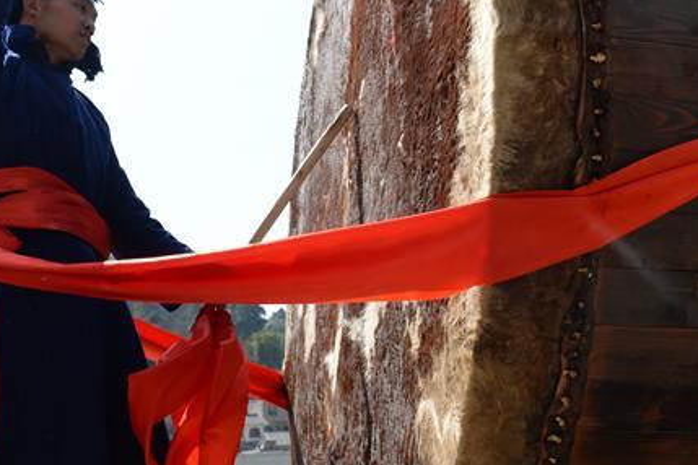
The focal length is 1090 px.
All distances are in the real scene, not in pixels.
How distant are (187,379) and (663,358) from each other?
113cm

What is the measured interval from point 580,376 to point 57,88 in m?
1.52

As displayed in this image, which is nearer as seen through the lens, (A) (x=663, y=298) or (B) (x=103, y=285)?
(A) (x=663, y=298)

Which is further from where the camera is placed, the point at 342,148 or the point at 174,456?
the point at 342,148

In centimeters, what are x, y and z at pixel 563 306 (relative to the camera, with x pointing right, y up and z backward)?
(37, -13, -184)

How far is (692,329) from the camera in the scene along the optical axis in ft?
6.05

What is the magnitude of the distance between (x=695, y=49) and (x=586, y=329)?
0.54 m

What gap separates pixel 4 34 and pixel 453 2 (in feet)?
3.88

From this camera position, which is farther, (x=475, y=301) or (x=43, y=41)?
(x=43, y=41)

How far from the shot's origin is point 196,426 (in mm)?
2494

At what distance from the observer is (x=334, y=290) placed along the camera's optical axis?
6.56 feet

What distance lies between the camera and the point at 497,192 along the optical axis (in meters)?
1.83

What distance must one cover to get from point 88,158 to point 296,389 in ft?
3.56

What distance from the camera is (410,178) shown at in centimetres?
229

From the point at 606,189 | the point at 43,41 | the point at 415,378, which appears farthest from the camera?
the point at 43,41

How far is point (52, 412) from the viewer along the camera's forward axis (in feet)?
8.02

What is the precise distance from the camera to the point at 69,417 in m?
2.45

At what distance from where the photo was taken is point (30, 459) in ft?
7.89

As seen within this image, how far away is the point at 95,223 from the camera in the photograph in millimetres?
2667

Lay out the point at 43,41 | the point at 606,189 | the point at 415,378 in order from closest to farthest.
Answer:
the point at 606,189, the point at 415,378, the point at 43,41

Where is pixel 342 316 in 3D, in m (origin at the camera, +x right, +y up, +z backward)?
(-0.01, -0.21, -2.80)

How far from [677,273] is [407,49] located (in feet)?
2.75

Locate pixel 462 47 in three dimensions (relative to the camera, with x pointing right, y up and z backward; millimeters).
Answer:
(214, 346, -2019)
